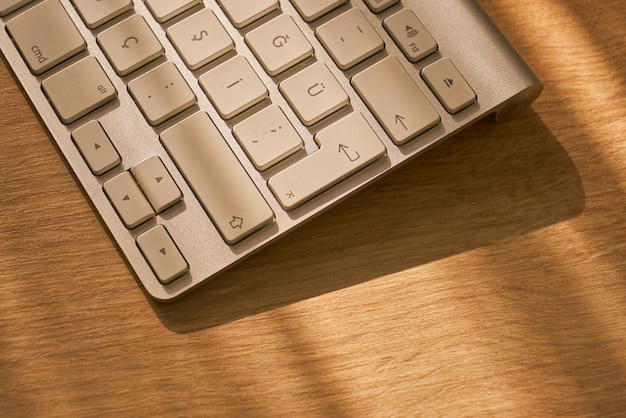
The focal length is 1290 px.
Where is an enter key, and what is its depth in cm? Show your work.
Location: (328, 161)
Edge pixels: (277, 198), (371, 129)
Apparent size = √((371 − 277)² + (198 − 129)²) = 117 px
Actual size ≈ 3.5 cm
Depth = focal length × actual size ÷ apparent size = 1290 × 3.5 ÷ 117 = 38.6 cm
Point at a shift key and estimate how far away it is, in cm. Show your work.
Location: (217, 177)
Edge pixels: (179, 122), (253, 232)
Apparent size = √((253 − 179)² + (232 − 122)²) = 133 px
Actual size ≈ 3.9 cm
Depth = focal length × actual size ÷ apparent size = 1290 × 3.9 ÷ 133 = 37.8 cm
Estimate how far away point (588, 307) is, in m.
0.388
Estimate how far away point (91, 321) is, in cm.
37.8
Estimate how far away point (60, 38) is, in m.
0.394
